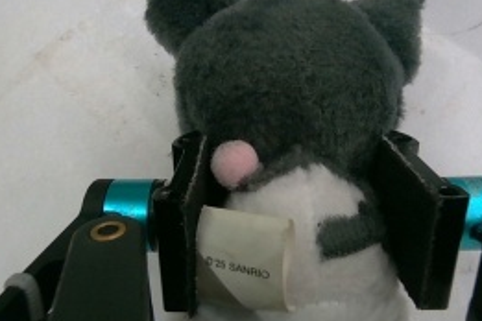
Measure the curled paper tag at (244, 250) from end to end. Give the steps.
Physical span ≈ 1.6 cm
Edges: (243, 307), (246, 213)
Apparent span = √((246 − 243)² + (307 − 213)²) = 94 px
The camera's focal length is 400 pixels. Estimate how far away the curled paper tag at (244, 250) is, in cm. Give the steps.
Distance from the camera = focal length × physical span ÷ apparent span = 400 × 1.6 ÷ 94 = 6.8 cm
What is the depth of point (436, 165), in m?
0.141
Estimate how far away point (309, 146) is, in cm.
7.2
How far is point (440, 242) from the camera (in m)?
0.071
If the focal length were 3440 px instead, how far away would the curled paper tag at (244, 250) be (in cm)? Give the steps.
Distance from the camera = focal length × physical span ÷ apparent span = 3440 × 1.6 ÷ 94 = 58.6 cm
